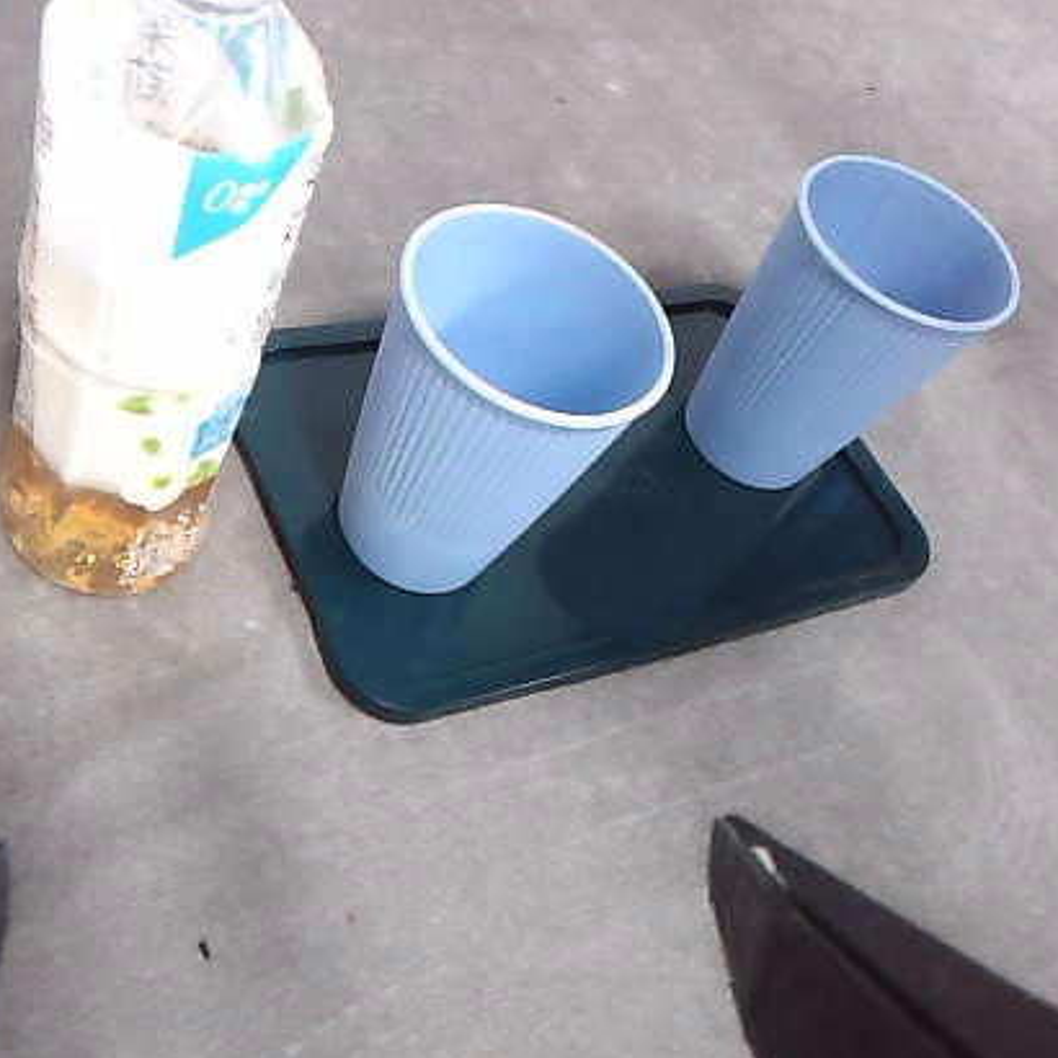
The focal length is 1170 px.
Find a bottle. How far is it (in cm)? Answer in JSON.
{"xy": [184, 112], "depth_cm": 23.7}
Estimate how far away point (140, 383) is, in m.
0.287
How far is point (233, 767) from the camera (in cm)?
35.0
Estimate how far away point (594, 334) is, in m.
0.363
